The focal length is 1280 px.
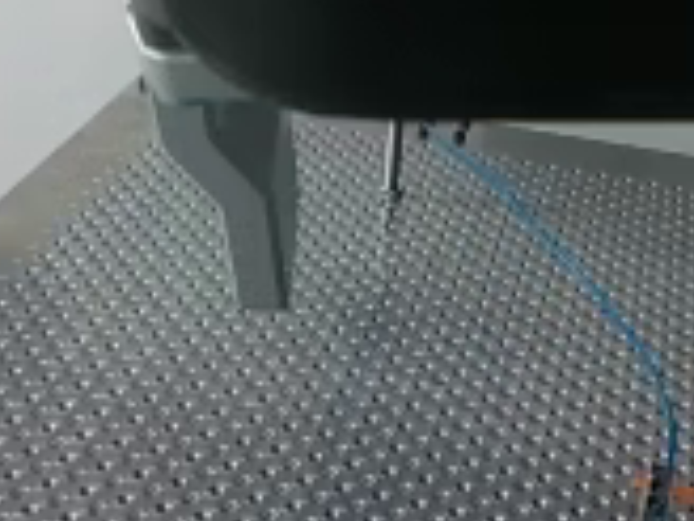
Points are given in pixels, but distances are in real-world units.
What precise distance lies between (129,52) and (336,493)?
3.647 feet

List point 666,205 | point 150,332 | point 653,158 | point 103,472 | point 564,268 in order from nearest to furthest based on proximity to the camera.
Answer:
1. point 103,472
2. point 150,332
3. point 564,268
4. point 666,205
5. point 653,158

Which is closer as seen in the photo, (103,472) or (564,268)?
(103,472)

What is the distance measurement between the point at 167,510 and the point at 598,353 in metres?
0.29

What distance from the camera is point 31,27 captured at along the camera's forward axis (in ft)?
5.54

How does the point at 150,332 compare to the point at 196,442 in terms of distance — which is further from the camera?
the point at 150,332

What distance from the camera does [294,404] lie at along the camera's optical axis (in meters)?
0.72

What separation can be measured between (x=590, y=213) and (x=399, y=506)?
362mm

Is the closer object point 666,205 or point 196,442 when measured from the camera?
point 196,442

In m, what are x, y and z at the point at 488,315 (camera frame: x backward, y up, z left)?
(-0.813, -0.035, -0.090)

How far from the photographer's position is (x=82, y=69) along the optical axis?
1.70 meters

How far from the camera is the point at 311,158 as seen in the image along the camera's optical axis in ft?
3.25

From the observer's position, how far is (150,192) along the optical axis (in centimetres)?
92.7

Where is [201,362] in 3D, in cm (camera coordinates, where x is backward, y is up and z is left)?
(-74.9, -5.8, 8.4)

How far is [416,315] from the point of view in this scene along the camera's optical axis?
0.81 m

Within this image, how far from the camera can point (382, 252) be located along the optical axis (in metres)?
0.87

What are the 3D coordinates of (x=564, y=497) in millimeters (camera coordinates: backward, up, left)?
(-666, -123, -113)

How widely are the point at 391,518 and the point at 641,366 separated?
0.21 meters

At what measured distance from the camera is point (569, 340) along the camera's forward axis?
79.2 centimetres

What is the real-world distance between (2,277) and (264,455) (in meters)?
0.24

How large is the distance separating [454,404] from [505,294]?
0.423 feet

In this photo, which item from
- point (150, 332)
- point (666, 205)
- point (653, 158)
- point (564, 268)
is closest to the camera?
point (150, 332)

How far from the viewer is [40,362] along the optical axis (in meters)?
0.74
